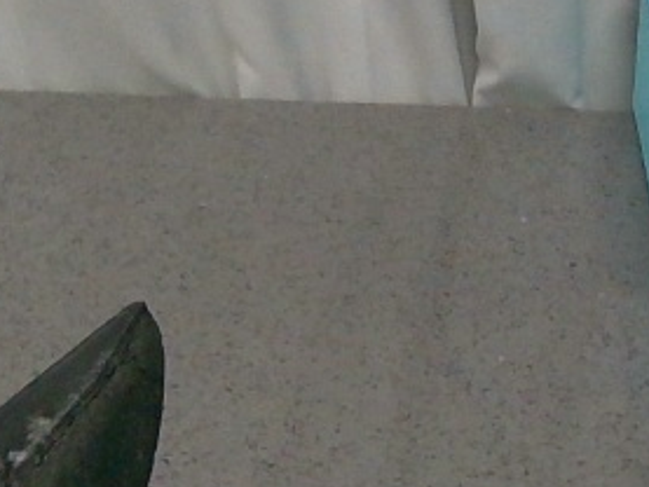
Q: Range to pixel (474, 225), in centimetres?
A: 53.1 cm
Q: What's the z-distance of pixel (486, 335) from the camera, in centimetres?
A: 46.2 cm
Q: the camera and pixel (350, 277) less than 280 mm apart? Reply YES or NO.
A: NO
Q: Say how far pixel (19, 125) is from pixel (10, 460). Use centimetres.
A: 59.4 cm
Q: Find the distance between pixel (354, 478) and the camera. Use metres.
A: 0.404 m
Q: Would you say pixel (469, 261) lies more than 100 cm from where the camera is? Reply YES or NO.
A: NO
